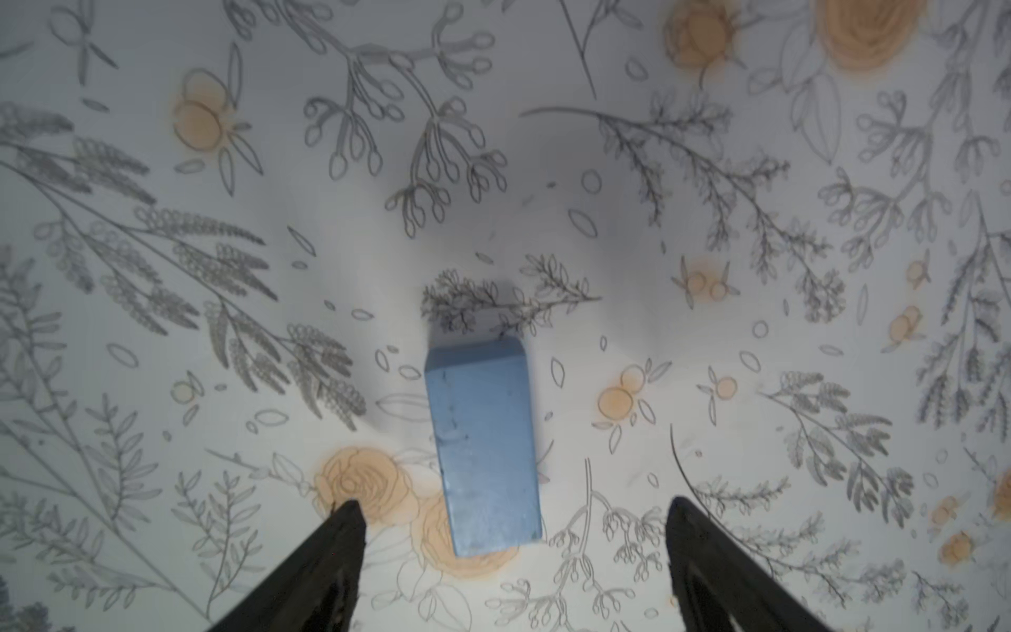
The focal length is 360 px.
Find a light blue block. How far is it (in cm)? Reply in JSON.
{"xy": [475, 376], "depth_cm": 9.8}
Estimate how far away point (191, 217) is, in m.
0.092
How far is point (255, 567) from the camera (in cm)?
11.7
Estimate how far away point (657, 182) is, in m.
0.108
